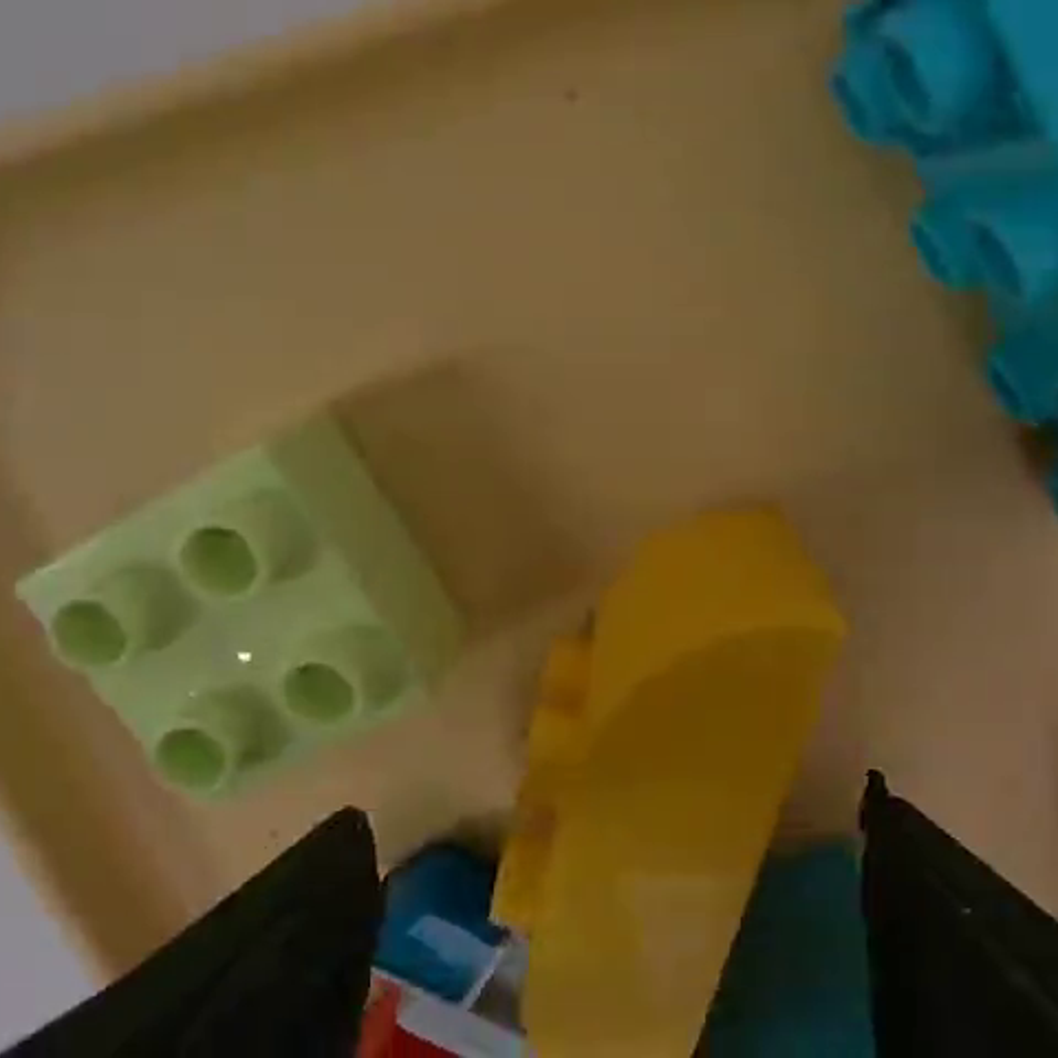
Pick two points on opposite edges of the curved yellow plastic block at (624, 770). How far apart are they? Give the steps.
Actual size ≈ 2.7 cm
Opposite edges: (529, 735), (775, 827)
Size in pixels = √((775 − 529)² + (827 − 735)²) = 263 px
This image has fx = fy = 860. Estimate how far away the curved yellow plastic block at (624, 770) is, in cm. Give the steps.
Depth = focal length × actual size ÷ size in pixels = 860 × 2.7 ÷ 263 = 8.8 cm
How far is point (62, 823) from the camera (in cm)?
11.1
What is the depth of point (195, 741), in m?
0.093
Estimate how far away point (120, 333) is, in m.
0.097
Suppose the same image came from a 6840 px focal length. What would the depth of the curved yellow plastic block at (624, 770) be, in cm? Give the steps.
Depth = focal length × actual size ÷ size in pixels = 6840 × 2.7 ÷ 263 = 70.2 cm
